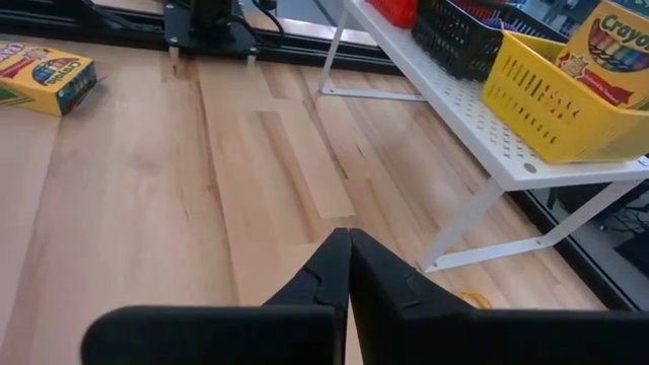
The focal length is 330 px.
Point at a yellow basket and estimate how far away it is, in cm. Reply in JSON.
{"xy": [571, 126], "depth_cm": 22.7}
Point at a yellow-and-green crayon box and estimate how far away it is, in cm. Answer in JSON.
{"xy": [48, 76], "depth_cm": 31.8}
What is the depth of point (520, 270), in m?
0.363
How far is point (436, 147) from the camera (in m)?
0.492
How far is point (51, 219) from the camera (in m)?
0.252
